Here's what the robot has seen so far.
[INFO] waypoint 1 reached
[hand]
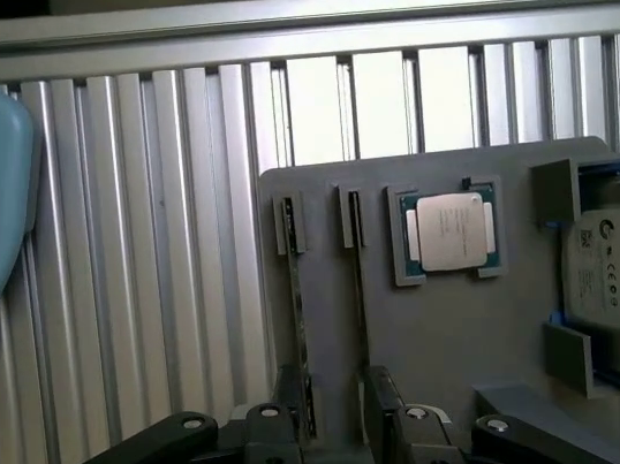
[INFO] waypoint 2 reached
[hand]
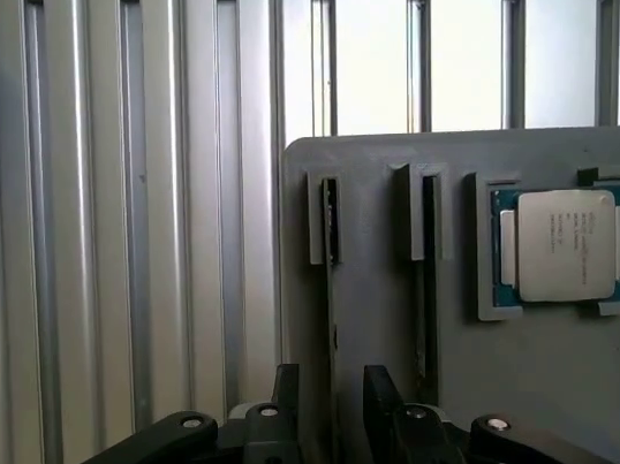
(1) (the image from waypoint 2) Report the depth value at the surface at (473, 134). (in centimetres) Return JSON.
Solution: {"estimate_cm": 18.7}
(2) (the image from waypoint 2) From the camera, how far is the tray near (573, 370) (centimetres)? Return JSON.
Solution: {"estimate_cm": 18.8}
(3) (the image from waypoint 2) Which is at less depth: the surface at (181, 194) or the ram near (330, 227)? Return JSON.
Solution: {"estimate": "ram near (330, 227)"}
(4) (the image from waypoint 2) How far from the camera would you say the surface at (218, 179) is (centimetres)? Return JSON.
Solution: {"estimate_cm": 19.2}
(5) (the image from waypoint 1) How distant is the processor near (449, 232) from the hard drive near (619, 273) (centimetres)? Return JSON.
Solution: {"estimate_cm": 8.2}
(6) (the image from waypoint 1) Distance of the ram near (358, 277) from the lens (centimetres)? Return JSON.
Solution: {"estimate_cm": 26.2}
